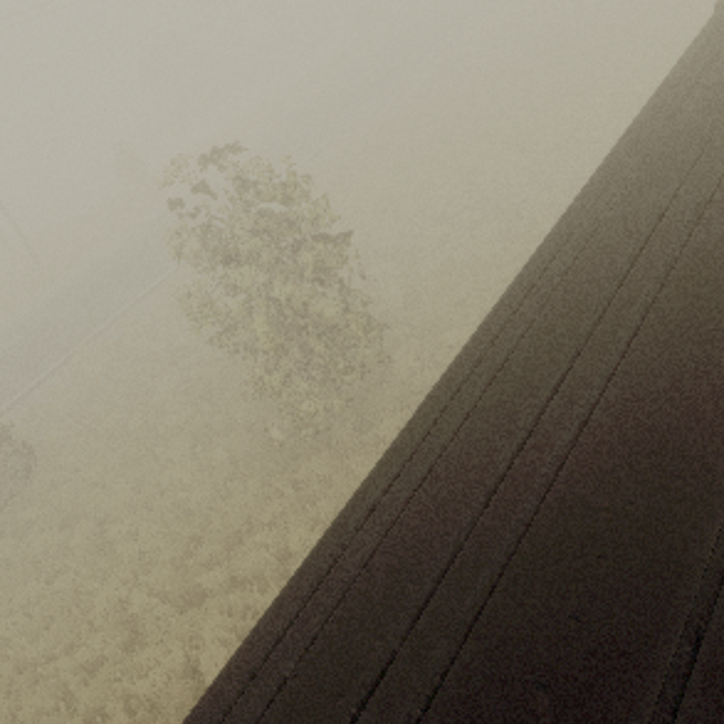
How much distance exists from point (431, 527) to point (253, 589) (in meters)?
9.47

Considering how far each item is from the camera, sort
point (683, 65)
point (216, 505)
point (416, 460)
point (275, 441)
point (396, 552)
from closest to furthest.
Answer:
point (396, 552) → point (416, 460) → point (683, 65) → point (216, 505) → point (275, 441)

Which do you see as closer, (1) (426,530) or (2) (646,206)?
(1) (426,530)

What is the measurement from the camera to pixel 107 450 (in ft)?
61.5

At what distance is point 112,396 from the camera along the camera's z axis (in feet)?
67.9

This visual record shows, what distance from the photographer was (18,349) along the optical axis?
2697 centimetres

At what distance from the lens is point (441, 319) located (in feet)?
56.7

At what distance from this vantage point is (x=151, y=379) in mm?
20892

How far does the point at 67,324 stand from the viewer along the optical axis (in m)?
27.0

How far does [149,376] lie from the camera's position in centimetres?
2102

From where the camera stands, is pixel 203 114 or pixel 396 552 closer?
pixel 396 552

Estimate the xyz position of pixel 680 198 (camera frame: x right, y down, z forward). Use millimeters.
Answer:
(2308, -1262, 6334)

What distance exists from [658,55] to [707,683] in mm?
25118

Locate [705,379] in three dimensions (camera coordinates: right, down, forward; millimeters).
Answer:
(1729, 38, 4633)

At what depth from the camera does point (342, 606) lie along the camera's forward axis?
448 cm

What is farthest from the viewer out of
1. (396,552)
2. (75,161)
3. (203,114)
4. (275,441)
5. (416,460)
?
(75,161)

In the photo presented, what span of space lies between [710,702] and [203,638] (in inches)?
405

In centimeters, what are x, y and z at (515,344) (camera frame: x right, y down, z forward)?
(100, -16, 579)

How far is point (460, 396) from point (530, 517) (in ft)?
4.76

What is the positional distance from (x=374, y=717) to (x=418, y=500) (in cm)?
137
